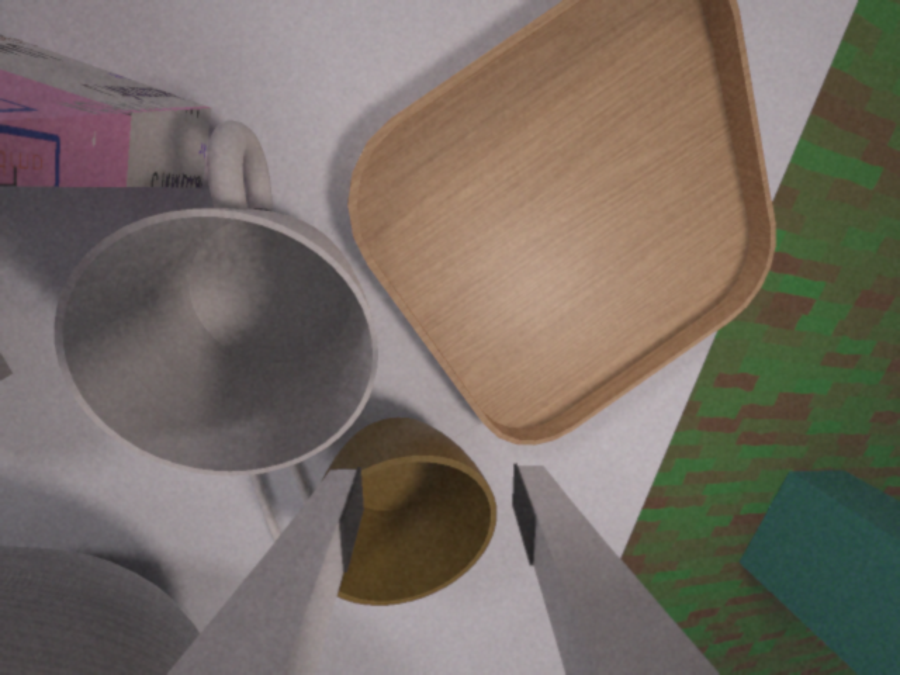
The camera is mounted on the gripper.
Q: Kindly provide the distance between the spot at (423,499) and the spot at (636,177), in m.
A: Approx. 0.26 m.
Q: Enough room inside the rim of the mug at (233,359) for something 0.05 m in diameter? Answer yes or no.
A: Yes.
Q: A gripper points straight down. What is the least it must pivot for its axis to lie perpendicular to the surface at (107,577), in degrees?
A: Approx. 56°.
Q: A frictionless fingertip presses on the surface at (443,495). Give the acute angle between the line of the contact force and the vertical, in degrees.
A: Approx. 69°.
